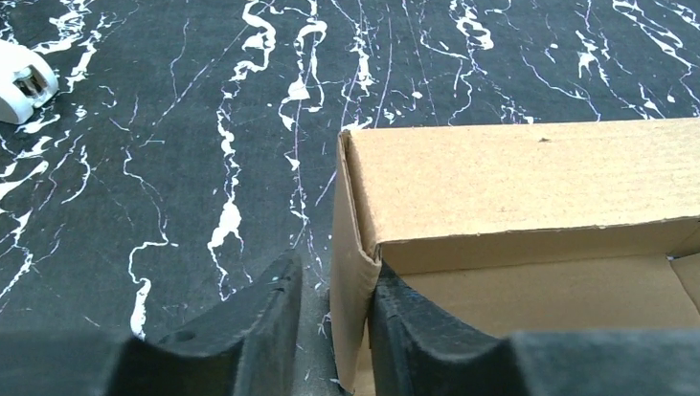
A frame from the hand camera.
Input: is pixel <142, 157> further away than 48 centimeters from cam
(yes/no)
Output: no
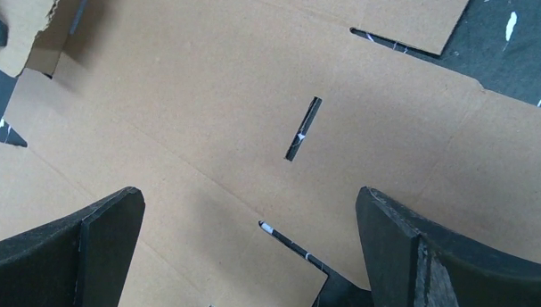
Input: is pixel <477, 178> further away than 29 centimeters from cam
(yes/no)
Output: no
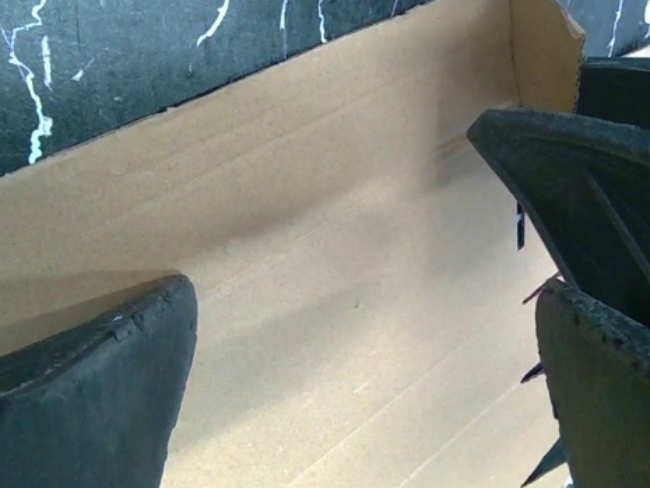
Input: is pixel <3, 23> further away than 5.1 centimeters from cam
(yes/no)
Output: yes
